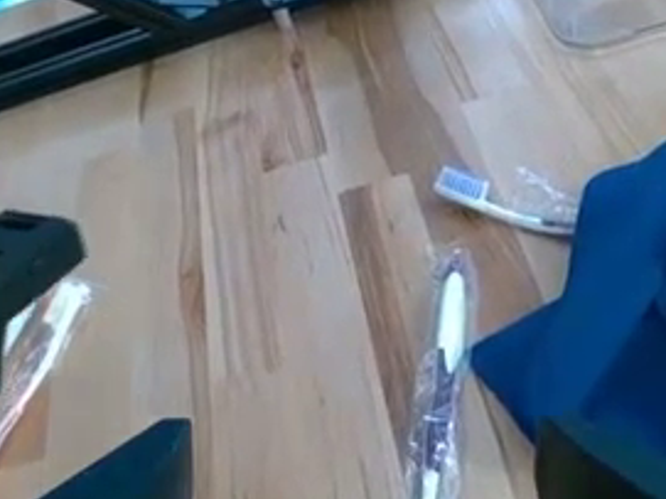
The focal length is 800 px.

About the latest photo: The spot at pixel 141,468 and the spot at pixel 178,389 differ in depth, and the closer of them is the spot at pixel 141,468.
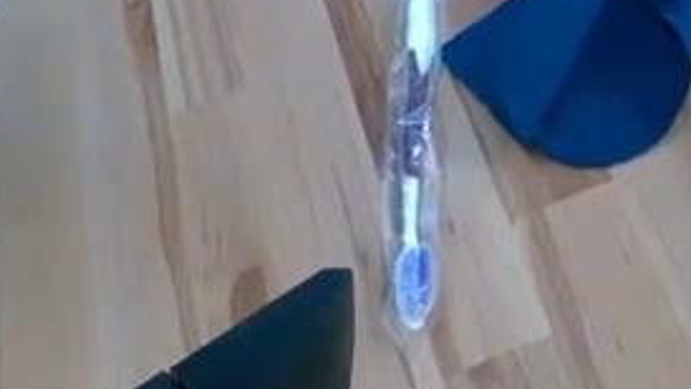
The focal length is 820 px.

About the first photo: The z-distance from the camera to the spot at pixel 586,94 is 49.3 cm.
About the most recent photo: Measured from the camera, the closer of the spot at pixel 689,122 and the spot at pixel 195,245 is the spot at pixel 689,122.
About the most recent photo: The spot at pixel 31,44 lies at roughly 46.2 cm from the camera.
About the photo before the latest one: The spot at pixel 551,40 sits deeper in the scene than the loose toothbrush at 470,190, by 8.8 cm.
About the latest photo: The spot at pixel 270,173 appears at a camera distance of 37.0 cm.
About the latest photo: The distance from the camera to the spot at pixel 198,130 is 39.6 cm.
